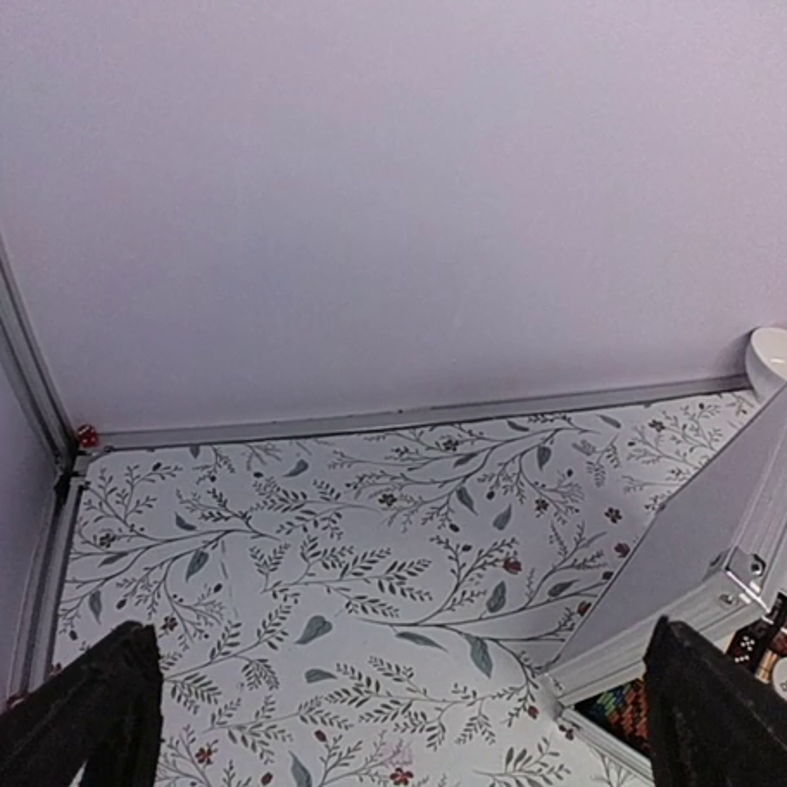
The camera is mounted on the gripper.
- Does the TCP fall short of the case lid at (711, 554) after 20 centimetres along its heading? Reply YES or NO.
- NO
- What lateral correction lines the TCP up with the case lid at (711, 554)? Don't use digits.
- right by fourteen centimetres
